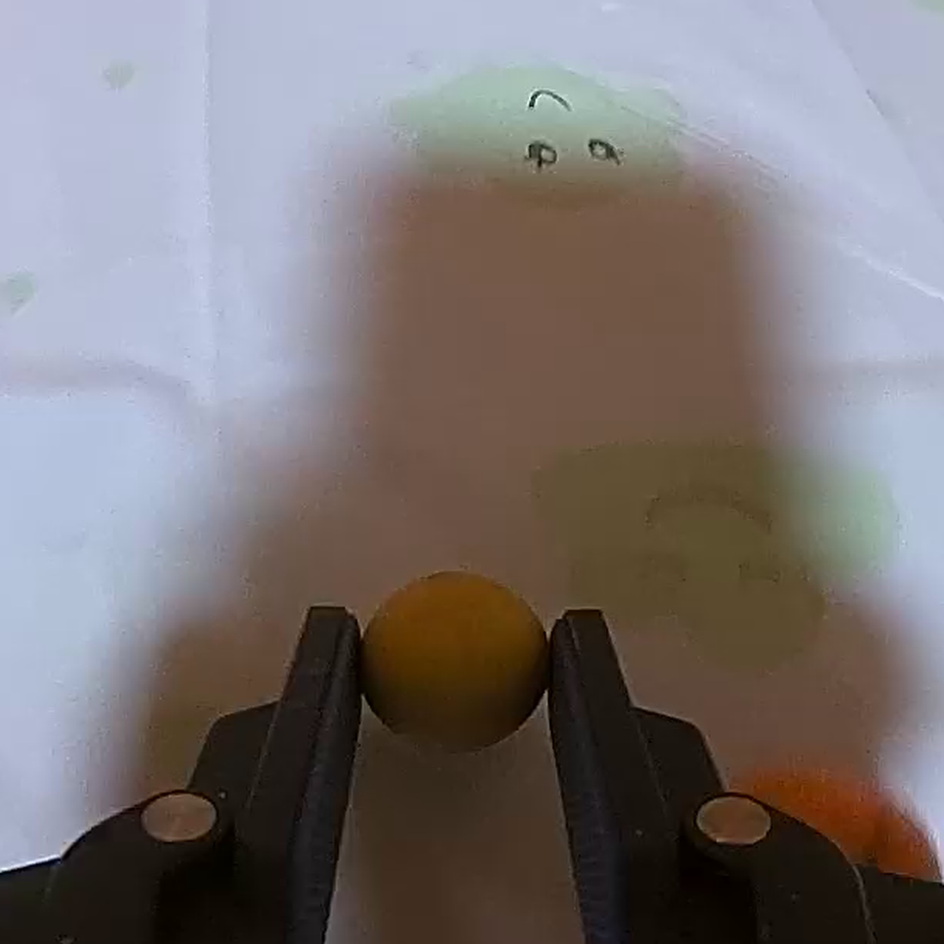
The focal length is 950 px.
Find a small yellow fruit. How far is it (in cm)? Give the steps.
Position in the image: (452, 644)
Opposite edges: (454, 571), (454, 749)
Apparent span = 749 - 571 = 178 px
Physical span: about 2.3 cm
Depth = focal length * physical span / apparent span = 950 * 2.3 / 178 = 12.3 cm
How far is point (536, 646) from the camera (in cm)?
11.6
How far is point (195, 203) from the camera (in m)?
0.177
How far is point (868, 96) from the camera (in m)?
0.235
